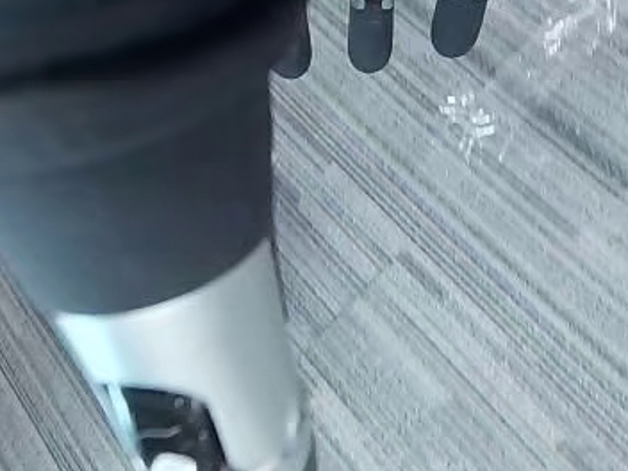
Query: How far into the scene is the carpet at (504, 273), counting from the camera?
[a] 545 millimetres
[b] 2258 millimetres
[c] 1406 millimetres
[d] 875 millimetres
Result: [a]
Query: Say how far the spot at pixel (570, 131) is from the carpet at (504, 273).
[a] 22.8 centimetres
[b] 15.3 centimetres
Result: [b]
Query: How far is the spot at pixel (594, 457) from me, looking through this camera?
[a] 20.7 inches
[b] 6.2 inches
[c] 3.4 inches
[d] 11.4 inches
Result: [a]
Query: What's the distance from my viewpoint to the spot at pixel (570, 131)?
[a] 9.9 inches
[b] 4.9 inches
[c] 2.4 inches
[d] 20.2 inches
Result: [d]
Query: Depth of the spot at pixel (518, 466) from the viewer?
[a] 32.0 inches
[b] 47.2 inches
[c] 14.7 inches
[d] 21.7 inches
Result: [d]
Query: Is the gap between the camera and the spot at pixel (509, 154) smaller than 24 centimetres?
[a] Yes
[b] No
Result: [b]
